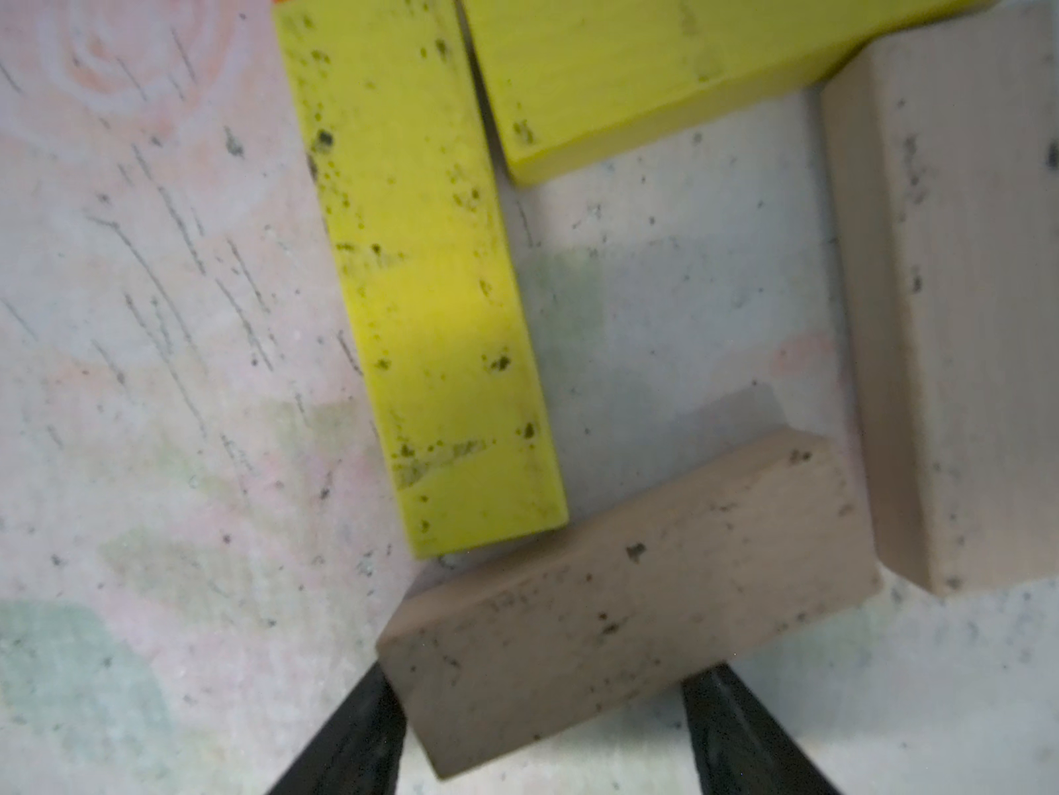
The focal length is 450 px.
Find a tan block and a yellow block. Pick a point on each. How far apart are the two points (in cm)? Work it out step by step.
Tan block: at (672, 603), depth ≈ 7.7 cm
Yellow block: at (372, 56), depth ≈ 7.3 cm
Difference in the image plane ≈ 9.8 cm
Depth difference = 7.7 − 7.3 = 0.4 cm
Distance = √(difference in the image plane² + depth difference²) = √(9.8² + 0.4²) = 9.8 cm
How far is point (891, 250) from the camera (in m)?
0.077
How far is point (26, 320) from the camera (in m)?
0.093
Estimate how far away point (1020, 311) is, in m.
0.077
